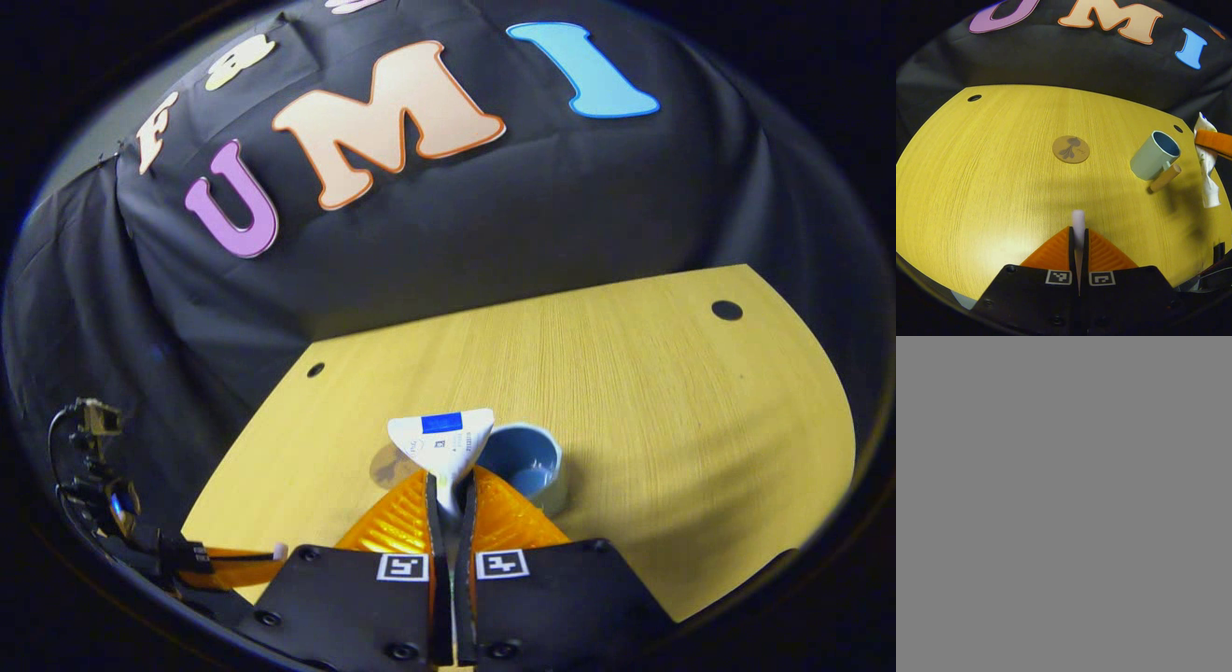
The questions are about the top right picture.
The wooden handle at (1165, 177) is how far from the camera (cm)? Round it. 20
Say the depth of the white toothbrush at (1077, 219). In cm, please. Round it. 14
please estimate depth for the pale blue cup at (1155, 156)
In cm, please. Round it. 21
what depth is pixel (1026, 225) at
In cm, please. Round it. 19
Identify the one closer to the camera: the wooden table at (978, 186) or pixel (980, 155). wooden table at (978, 186)
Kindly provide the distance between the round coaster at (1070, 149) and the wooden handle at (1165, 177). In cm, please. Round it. 18
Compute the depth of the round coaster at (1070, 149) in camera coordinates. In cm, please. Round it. 28
